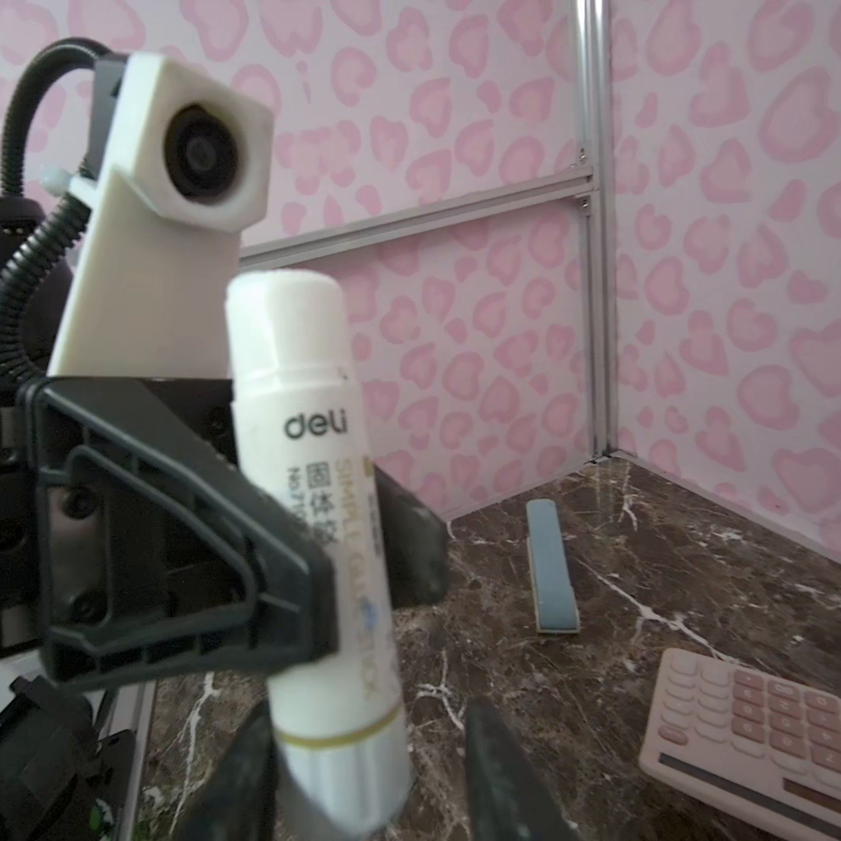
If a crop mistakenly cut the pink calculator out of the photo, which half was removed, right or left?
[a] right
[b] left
a
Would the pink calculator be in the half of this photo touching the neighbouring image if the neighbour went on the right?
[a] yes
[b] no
a
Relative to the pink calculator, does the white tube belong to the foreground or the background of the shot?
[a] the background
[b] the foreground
b
